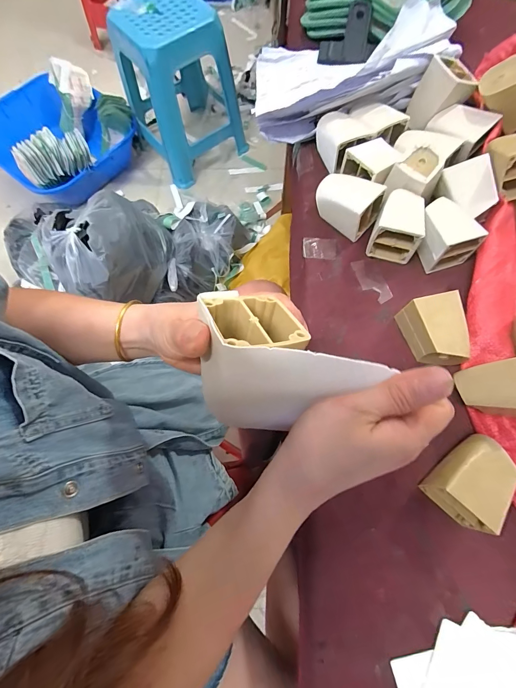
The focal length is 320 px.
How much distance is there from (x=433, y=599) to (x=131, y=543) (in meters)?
0.29

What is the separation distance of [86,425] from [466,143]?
0.57m

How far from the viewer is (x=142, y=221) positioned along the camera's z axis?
90.9 centimetres

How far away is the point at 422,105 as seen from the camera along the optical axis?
0.46 meters

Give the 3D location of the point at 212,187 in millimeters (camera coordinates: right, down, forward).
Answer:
(-198, -680, 1382)

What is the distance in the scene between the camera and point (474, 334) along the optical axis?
37.2 cm

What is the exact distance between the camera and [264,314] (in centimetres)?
22.9

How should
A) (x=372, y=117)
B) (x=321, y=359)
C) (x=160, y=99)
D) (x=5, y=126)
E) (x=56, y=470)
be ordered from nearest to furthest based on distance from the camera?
1. (x=321, y=359)
2. (x=56, y=470)
3. (x=372, y=117)
4. (x=160, y=99)
5. (x=5, y=126)

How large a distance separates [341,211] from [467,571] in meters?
0.42

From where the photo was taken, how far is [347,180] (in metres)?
0.43

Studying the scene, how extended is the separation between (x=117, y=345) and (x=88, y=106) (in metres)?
1.51

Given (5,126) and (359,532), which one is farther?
(5,126)

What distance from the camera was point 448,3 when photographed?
18.55 inches

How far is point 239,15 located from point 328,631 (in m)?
2.56

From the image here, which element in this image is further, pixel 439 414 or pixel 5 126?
pixel 5 126

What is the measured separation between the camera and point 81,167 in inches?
46.82

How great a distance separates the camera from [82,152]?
3.767 ft

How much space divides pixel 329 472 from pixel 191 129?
1.69 m

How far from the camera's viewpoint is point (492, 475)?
299mm

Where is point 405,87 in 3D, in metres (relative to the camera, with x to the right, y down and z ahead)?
(0.217, -0.376, 0.469)

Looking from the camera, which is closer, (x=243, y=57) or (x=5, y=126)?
(x=5, y=126)

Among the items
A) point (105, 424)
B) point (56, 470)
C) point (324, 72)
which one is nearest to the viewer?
point (56, 470)

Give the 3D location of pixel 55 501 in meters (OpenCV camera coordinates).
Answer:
(-0.134, 0.104, 0.211)
